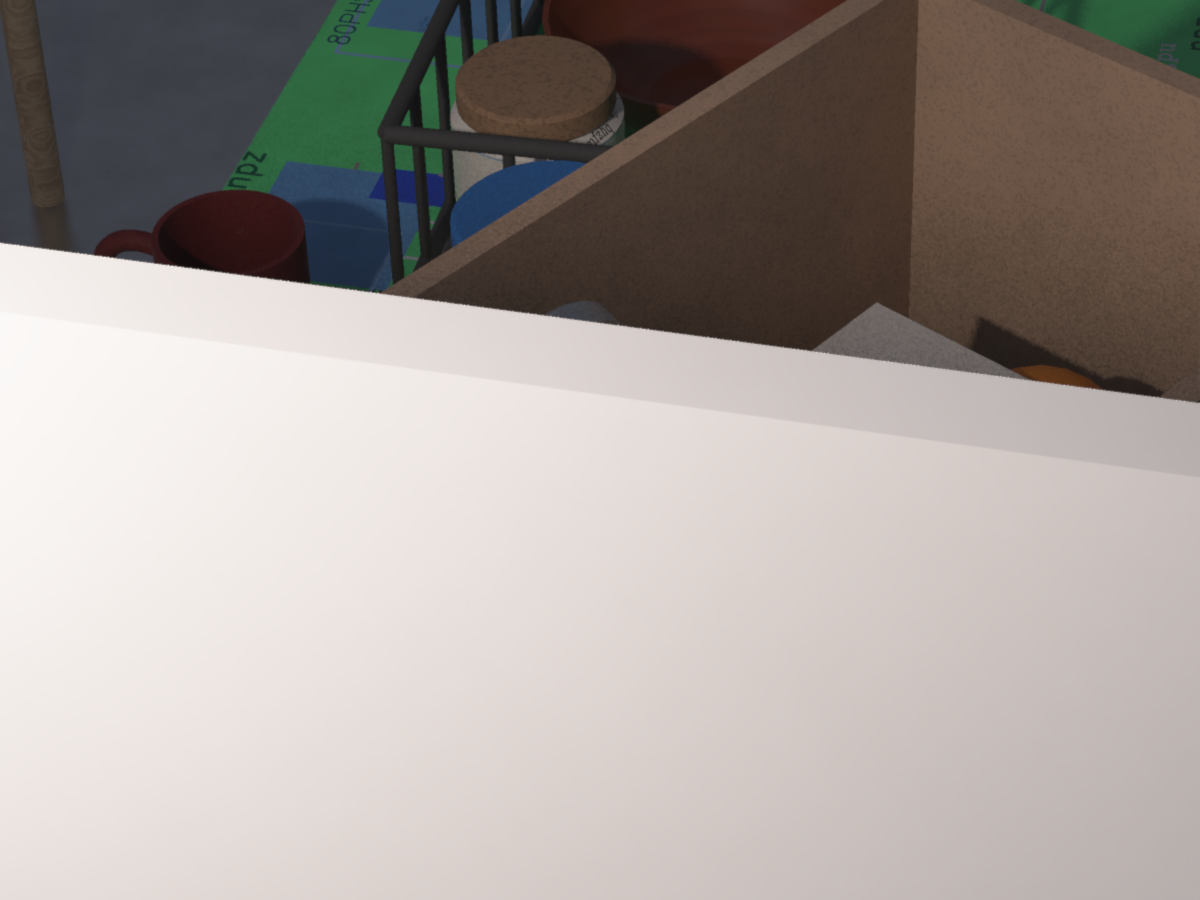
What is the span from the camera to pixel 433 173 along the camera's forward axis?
1.708 metres

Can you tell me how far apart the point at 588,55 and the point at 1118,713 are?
3.348 feet

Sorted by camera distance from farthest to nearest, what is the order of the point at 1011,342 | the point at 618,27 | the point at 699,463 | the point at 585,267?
the point at 618,27, the point at 1011,342, the point at 585,267, the point at 699,463

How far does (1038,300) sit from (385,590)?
0.853 m

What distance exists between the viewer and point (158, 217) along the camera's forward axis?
280.9cm

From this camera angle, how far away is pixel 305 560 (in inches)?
25.37

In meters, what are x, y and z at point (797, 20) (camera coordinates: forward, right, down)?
(1.774, 0.101, -0.220)

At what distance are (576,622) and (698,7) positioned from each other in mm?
1178

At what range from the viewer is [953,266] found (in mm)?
1489

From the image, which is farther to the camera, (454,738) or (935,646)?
(454,738)

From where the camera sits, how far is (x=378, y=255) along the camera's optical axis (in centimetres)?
165.5

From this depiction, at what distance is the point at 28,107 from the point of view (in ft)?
9.070

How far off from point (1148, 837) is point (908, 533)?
0.259ft

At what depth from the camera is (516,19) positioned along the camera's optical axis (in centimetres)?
176.2

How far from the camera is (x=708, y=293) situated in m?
1.399

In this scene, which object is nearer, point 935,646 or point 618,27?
point 935,646

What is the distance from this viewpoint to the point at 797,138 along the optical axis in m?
1.400

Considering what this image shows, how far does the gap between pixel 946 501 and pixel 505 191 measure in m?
0.841

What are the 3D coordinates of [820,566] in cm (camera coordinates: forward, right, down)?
(61.3, 3.9, 2.1)

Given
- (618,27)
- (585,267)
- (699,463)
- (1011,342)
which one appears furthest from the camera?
(618,27)

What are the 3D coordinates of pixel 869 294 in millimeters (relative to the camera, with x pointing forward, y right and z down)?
(1492, 116, -67)

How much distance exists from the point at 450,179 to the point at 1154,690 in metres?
1.079

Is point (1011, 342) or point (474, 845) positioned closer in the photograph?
point (474, 845)
